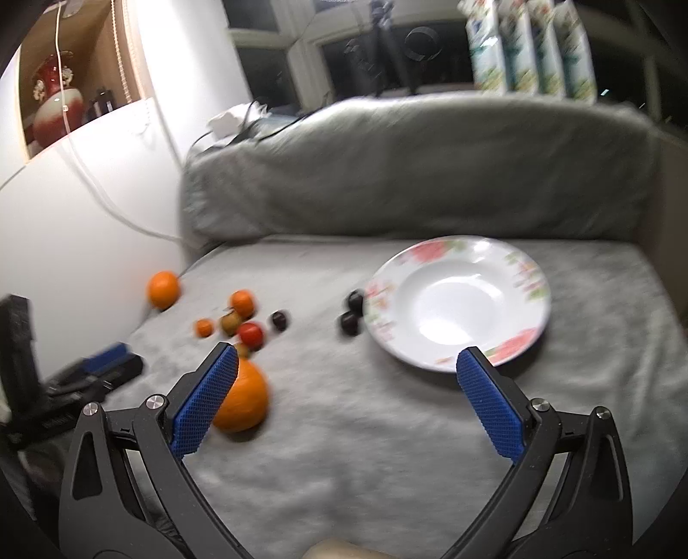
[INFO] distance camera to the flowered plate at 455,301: 25.8 cm
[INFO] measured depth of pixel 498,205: 30.1 cm
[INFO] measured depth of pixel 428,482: 13.2 cm
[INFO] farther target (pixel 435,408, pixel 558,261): Pixel 558,261
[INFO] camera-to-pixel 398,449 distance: 16.0 cm
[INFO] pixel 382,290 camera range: 27.2 cm
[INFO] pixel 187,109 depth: 44.3 cm
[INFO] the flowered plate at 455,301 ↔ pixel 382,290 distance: 7.8 cm
